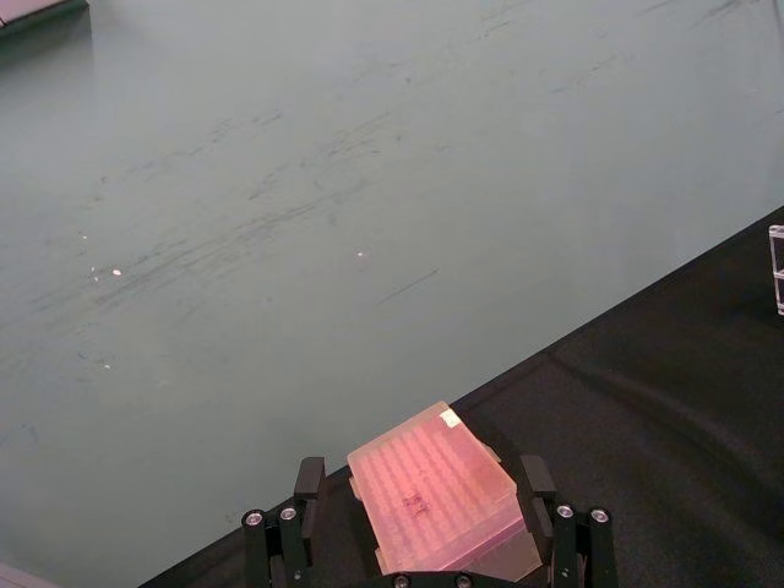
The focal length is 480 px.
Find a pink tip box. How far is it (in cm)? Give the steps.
Location: (439, 499)
Endpoints: (373, 528), (497, 462)
Size in pixels = √((497 − 373)² + (528 − 462)²) = 140 px
True size ≈ 7.8 cm
Depth = focal length × true size ÷ size in pixels = 480 × 7.8 ÷ 140 = 26.7 cm
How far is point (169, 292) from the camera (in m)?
0.655
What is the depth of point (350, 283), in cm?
73.8
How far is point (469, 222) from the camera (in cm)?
78.0
